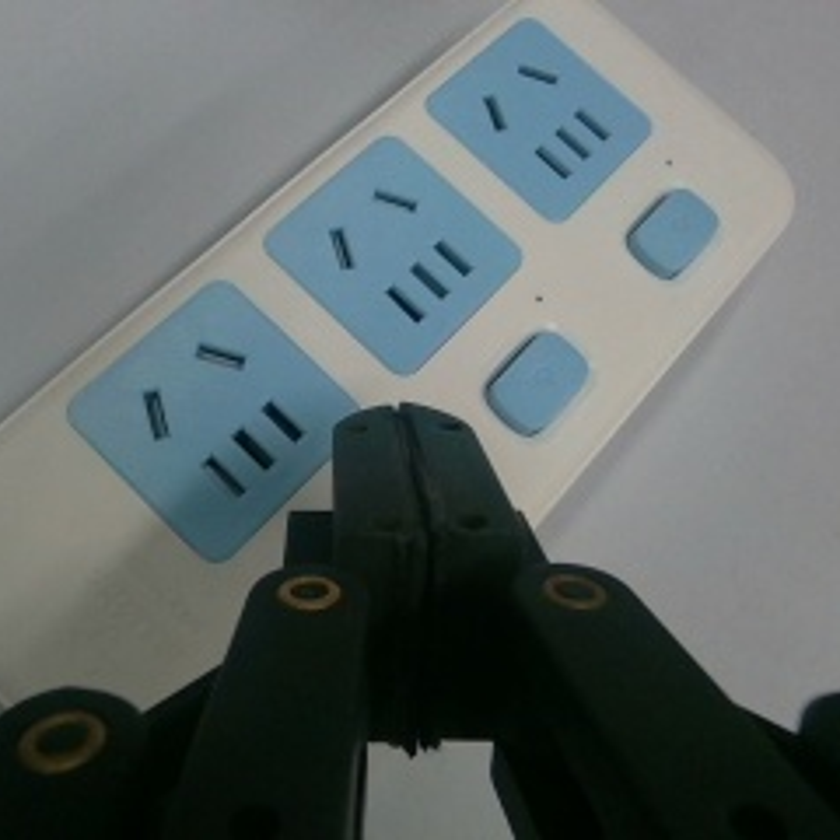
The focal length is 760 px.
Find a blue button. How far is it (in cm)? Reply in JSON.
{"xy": [540, 379], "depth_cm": 12.7}
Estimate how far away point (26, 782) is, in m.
0.052
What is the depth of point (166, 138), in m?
0.164
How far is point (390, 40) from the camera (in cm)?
17.9
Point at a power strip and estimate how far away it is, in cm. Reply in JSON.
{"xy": [481, 271], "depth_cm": 13.2}
